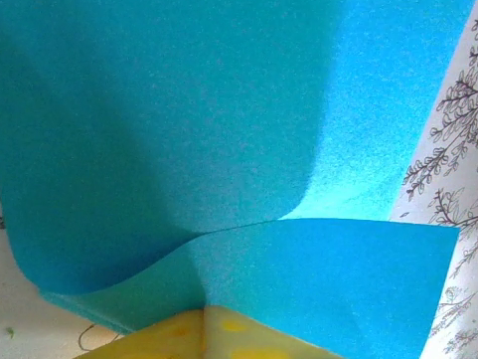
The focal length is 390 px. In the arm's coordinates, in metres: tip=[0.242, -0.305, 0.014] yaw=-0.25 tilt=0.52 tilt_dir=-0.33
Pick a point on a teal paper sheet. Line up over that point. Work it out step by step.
Teal paper sheet: at (185, 93)
Where the gripper would land: (202, 324)
Offset right in the picture: about -0.003 m
Offset up in the picture: about 0.057 m
Picture right, in the arm's axes = (cos(yaw), sin(yaw)) = (cos(-0.25), sin(-0.25)) = (0.969, -0.247)
Picture up, in the arm's axes = (-sin(yaw), cos(yaw)) = (0.247, 0.969)
Move = offset right * picture right + offset up * picture up = -0.003 * (0.969, -0.247) + 0.057 * (0.247, 0.969) = (0.011, 0.056) m
Target = tip + move = (0.242, -0.305) + (0.011, 0.056) = (0.253, -0.249) m
Distance to move = sqrt(0.011^2 + 0.056^2) = 0.057 m
Lined up already (within 0.02 m)? 0.057 >= 0.02, so no
